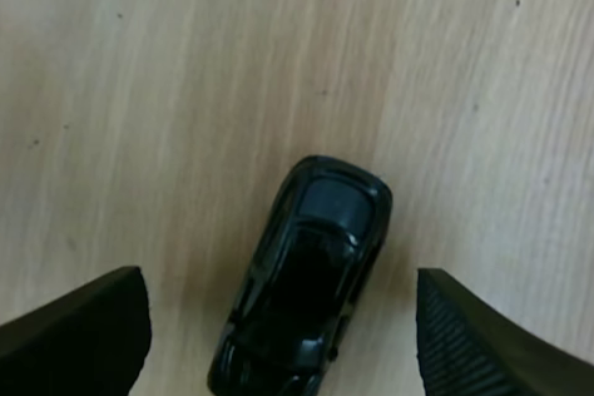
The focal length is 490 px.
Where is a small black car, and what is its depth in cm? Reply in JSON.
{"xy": [303, 307], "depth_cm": 11.3}
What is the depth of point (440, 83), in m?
0.129
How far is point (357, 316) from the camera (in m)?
0.133
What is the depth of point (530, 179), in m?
0.132
